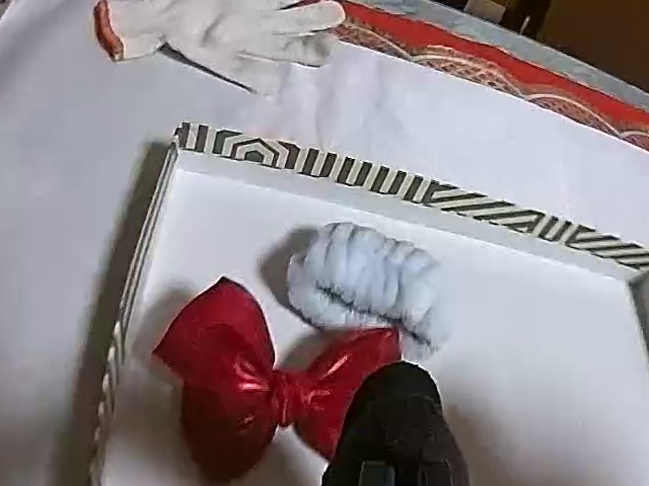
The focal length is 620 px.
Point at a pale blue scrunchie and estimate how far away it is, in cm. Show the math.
Location: (355, 277)
Edges: (289, 263), (438, 303)
Size in pixels = √((438 − 289)² + (303 − 263)²) = 154 px
Real size ≈ 7.2 cm
Distance = focal length × real size ÷ size in pixels = 620 × 7.2 ÷ 154 = 29.0 cm
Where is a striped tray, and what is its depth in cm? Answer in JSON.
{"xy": [518, 337], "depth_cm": 35.7}
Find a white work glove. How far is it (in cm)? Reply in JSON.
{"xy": [242, 30], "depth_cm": 40.1}
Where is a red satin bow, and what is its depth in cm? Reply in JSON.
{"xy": [219, 346], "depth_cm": 24.6}
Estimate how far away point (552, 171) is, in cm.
46.8
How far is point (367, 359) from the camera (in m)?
0.275
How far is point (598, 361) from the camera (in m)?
0.374
